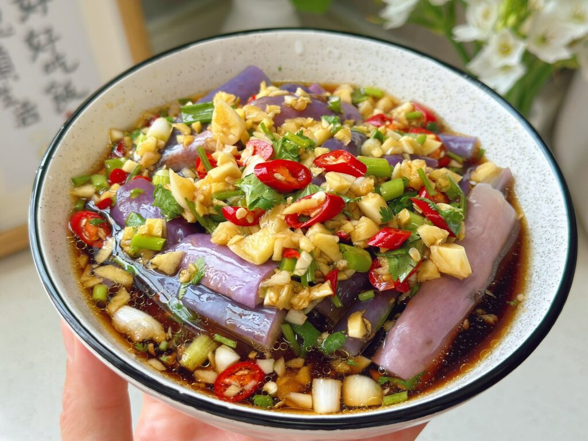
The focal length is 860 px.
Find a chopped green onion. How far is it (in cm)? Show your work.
Pixel: (197, 351)
Endpoints: (184, 366), (210, 337)
Apparent span = sqrt((210 - 184)^2 + (366 - 337)^2) = 39 px
Real span ≈ 1.3 cm
Depth = focal length * real span / apparent span = 860 * 1.3 / 39 = 28.7 cm
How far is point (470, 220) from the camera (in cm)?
31.7
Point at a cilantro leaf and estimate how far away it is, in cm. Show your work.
Pixel: (259, 193)
Endpoints: (238, 181), (276, 204)
Apparent span = sqrt((276 - 238)^2 + (204 - 181)^2) = 44 px
Real span ≈ 1.5 cm
Depth = focal length * real span / apparent span = 860 * 1.5 / 44 = 29.3 cm
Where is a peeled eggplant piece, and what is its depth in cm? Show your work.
Pixel: (451, 291)
Endpoints: (395, 374), (506, 201)
Apparent span = sqrt((506 - 395)^2 + (374 - 201)^2) = 206 px
Real span ≈ 7.2 cm
Depth = focal length * real span / apparent span = 860 * 7.2 / 206 = 30.1 cm
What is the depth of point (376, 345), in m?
0.297
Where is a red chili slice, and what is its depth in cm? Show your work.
Pixel: (317, 212)
Endpoints: (288, 224), (344, 201)
Apparent span = sqrt((344 - 288)^2 + (224 - 201)^2) = 61 px
Real span ≈ 2.0 cm
Depth = focal length * real span / apparent span = 860 * 2.0 / 61 = 28.2 cm
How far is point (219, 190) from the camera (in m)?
0.300
